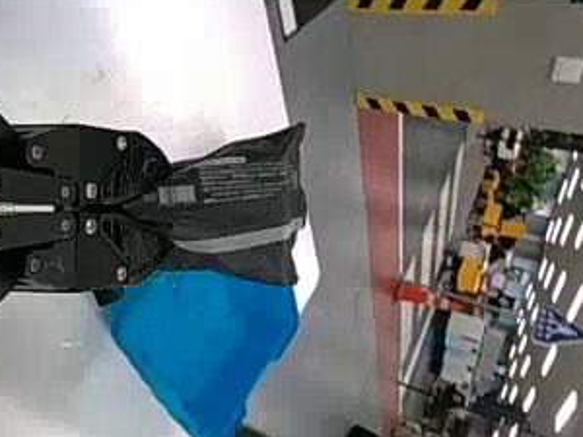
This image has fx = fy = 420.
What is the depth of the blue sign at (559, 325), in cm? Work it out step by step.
Physical size ≈ 31.5 cm
Edges: (559, 313), (559, 344)
Size in pixels = 344 − 313 = 31 px
Distance = focal length × physical size ÷ size in pixels = 420 × 31.5 ÷ 31 = 426.8 cm
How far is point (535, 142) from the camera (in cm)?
844.4
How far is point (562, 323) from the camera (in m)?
4.23
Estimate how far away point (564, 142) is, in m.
8.05
